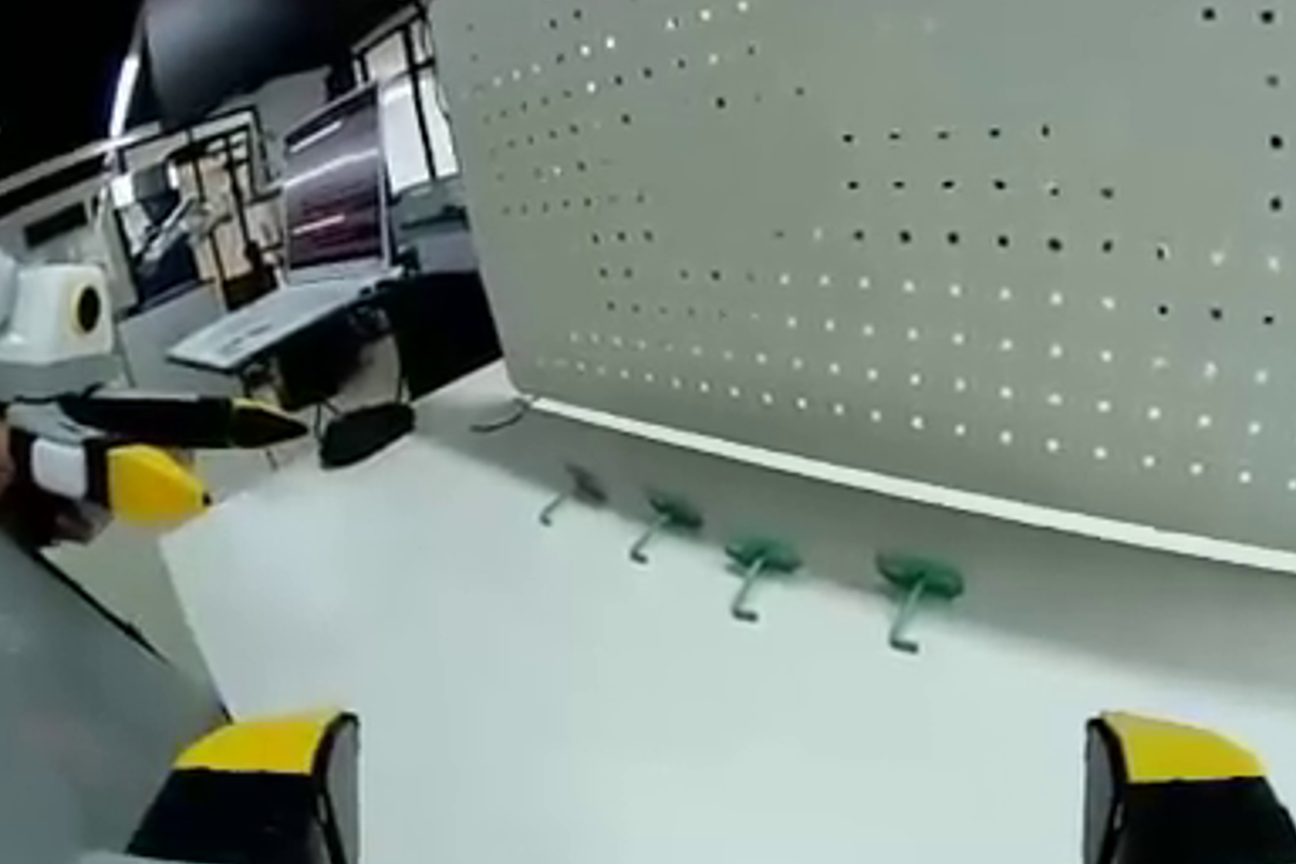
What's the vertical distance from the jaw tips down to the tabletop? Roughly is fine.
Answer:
The drop is 13 centimeters.
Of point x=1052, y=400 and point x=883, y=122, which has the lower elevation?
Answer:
It's point x=1052, y=400.
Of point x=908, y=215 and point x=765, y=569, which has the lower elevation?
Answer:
Point x=765, y=569 is lower.
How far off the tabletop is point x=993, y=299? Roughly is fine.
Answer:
Its height is 12 centimeters.
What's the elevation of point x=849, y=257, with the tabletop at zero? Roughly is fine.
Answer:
It's 14 centimeters up.
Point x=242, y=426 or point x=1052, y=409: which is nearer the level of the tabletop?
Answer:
It's point x=1052, y=409.
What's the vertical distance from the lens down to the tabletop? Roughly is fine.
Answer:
It's 23 centimeters up.
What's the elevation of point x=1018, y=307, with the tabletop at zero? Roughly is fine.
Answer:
Its height is 12 centimeters.
